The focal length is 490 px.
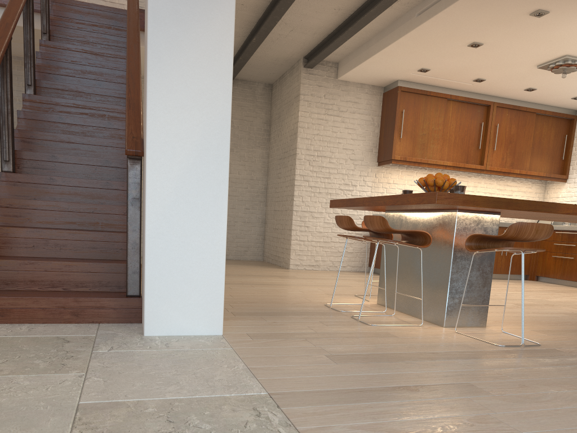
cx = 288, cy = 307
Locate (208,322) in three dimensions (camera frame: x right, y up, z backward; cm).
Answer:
(-47, -8, -286)

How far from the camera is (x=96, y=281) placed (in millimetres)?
3198

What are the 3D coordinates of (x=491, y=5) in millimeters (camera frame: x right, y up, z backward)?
(1913, 2844, -4626)

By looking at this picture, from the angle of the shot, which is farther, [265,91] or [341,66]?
[265,91]

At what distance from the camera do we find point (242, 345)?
268 centimetres

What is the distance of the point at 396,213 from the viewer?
13.7ft

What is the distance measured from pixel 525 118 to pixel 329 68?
3267mm

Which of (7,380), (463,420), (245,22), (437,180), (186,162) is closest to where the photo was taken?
(463,420)

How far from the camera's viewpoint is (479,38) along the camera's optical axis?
17.7ft

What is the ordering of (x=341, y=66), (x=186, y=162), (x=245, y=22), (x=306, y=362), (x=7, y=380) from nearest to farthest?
(x=7, y=380) < (x=306, y=362) < (x=186, y=162) < (x=245, y=22) < (x=341, y=66)

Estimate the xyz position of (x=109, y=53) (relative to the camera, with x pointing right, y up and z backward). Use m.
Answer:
(-1.97, 2.80, -5.41)

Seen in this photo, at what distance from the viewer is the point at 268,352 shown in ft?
8.44

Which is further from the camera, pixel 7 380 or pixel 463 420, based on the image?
pixel 7 380

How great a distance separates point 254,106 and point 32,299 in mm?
6571

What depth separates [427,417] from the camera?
1.80 metres

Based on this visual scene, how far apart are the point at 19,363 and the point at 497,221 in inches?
124

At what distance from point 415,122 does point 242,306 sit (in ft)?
15.9

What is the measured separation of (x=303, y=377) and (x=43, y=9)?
17.1ft

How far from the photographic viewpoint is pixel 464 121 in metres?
7.53

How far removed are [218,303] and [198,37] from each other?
1.42 metres

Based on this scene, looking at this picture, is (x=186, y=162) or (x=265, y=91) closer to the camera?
(x=186, y=162)

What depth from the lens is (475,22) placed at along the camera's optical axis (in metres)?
5.00

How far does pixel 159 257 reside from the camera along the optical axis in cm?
271
